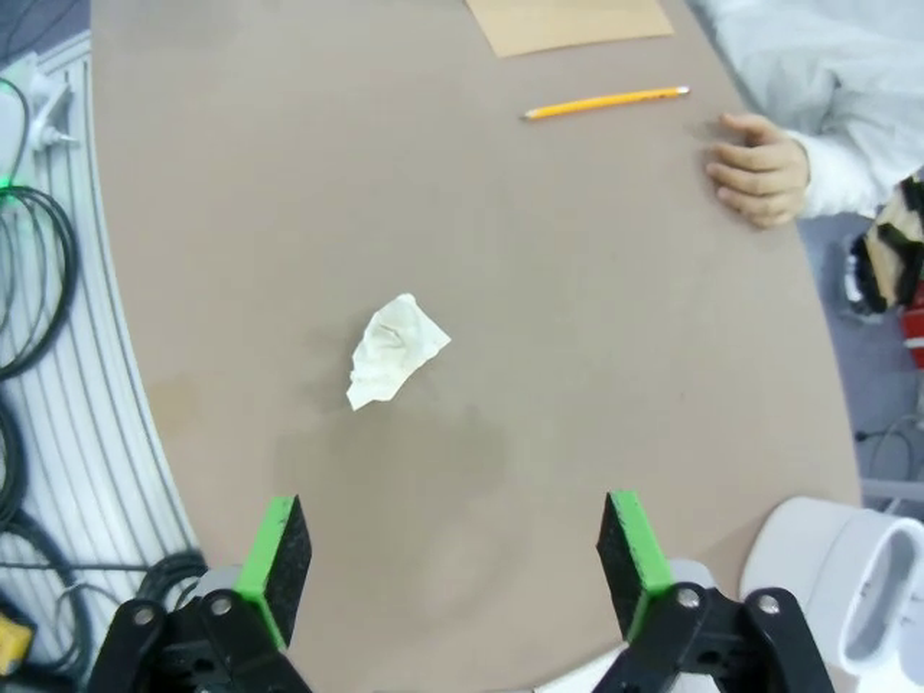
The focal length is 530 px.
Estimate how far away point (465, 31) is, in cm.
39.2
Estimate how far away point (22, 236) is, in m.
0.439
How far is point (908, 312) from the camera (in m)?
1.564
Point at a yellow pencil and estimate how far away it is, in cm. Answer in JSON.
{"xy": [614, 100], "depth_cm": 40.5}
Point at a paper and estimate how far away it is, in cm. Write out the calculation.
Position in the image: (402, 338)
Edges: (348, 389), (425, 314)
Apparent size = √((425 - 348)² + (389 - 314)²) = 107 px
Physical size ≈ 7.2 cm
Depth = focal length · physical size / apparent size = 530 · 7.2 / 107 = 35.7 cm
